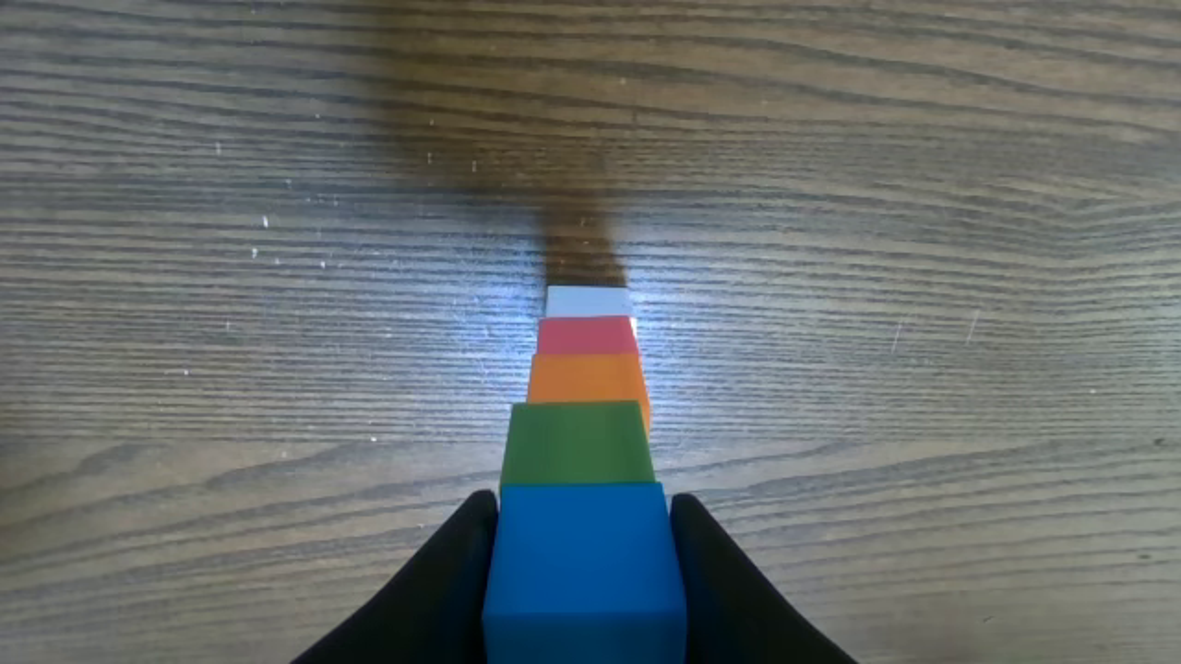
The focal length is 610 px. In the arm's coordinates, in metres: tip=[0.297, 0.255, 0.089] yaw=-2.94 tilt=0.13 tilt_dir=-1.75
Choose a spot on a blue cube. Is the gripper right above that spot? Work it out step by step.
Blue cube: at (585, 576)
Going straight down, the gripper lands at: (589, 523)
Gap right in the image ≈ -0.001 m
Gap up in the image ≈ 0.008 m (measured parallel to the ground, though from here the point appears below the landing spot)
Image right, in the arm's axes = (cos(yaw), sin(yaw)) = (cos(-2.94), sin(-2.94)) = (-0.980, -0.200)
Image up, in the arm's axes = (-sin(yaw), cos(yaw)) = (0.200, -0.980)
Move = gap right × image right + gap up × image up = -0.001 × (-0.980, -0.200) + 0.008 × (0.200, -0.980) = (0.003, -0.008) m
New position = tip + move = (0.297, 0.255) + (0.003, -0.008) = (0.300, 0.247) m
Distance to move = √(0.003² + (-0.008)²) = 0.009 m
Lined up (within 0.02 m)? 0.009 < 0.02, so yes
